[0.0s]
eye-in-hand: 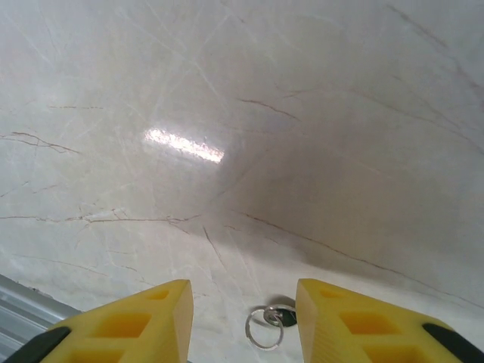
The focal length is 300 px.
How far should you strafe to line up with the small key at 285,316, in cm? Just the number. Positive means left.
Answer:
-1.7
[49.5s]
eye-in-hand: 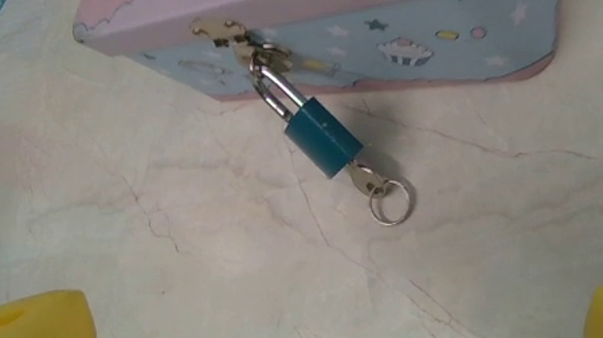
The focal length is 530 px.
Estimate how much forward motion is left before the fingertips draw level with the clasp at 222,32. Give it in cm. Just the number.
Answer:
9.7
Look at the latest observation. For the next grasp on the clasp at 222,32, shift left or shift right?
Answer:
left
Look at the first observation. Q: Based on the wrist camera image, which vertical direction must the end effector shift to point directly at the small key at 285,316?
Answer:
down
